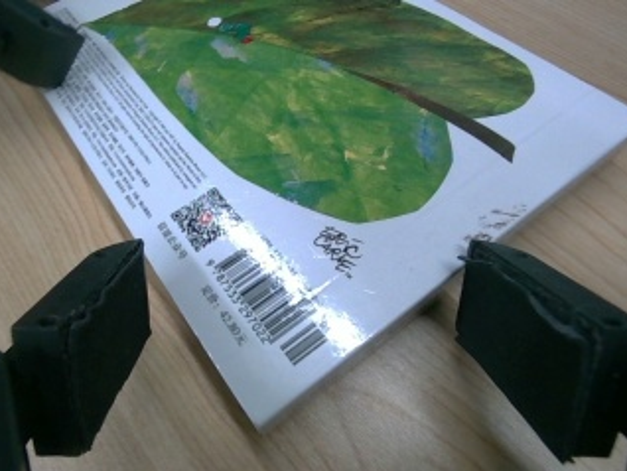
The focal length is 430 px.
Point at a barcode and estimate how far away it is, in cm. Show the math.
Location: (278, 310)
Edges: (221, 261), (318, 347)
Size in the image = sqrt((318 - 221)^2 + (347 - 261)^2) = 130 px
Physical size: about 2.9 cm
Depth = focal length * physical size / size in the image = 430 * 2.9 / 130 = 9.6 cm
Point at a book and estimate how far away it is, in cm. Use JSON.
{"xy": [316, 138], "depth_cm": 11.1}
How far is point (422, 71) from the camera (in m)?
0.121
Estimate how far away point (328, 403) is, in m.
0.104
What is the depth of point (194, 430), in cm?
10.3
